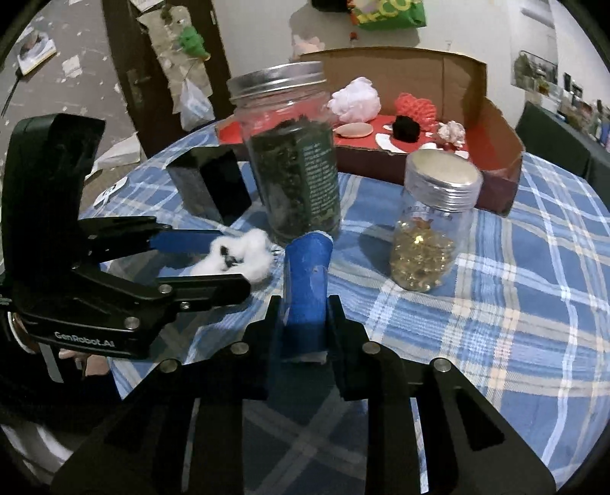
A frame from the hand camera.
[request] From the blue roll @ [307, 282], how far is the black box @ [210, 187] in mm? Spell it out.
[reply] One hundred twenty-three millimetres
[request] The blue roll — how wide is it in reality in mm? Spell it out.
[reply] Twenty-three millimetres
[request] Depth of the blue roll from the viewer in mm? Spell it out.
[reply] One hundred twenty-one millimetres
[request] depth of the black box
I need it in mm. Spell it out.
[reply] One hundred eighty-five millimetres
